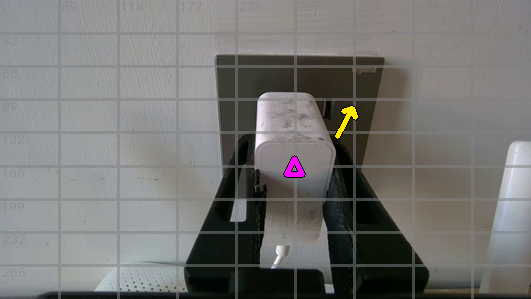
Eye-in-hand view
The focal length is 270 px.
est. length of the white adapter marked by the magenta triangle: 2.9 inches.
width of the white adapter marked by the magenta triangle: 1.1 inches.
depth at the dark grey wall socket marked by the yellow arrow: 6.1 inches.
